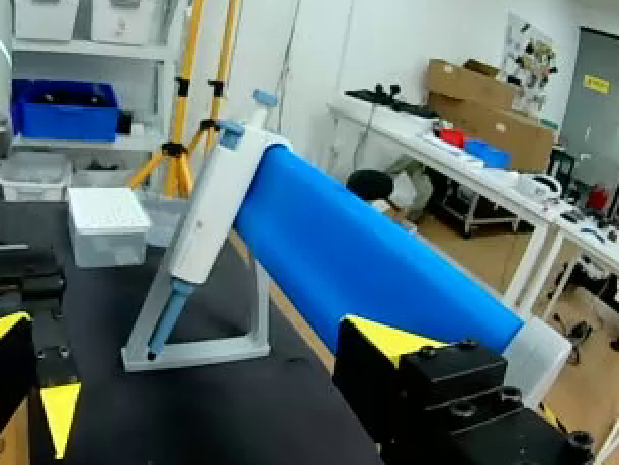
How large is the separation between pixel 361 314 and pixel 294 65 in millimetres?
2623

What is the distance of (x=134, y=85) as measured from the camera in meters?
2.10

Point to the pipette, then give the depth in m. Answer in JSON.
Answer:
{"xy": [211, 215], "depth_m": 0.284}

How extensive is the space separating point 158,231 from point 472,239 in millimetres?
2987

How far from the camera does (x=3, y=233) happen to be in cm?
52.0

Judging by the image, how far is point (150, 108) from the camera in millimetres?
2202

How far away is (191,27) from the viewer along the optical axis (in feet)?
5.00

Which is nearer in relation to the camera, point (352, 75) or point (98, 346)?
point (98, 346)

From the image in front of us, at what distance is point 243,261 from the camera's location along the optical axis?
2.140ft

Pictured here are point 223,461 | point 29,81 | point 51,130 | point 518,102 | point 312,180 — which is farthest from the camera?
point 518,102

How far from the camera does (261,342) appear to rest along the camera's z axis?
1.558 ft

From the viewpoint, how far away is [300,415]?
41.8cm

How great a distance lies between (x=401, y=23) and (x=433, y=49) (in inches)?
17.30

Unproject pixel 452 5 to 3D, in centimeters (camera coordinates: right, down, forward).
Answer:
(131.5, -179.0, 309.2)

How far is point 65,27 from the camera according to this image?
1.30 metres

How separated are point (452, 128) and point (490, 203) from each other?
4.131 ft

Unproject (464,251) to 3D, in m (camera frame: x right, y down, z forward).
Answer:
(1.126, 0.163, 2.943)
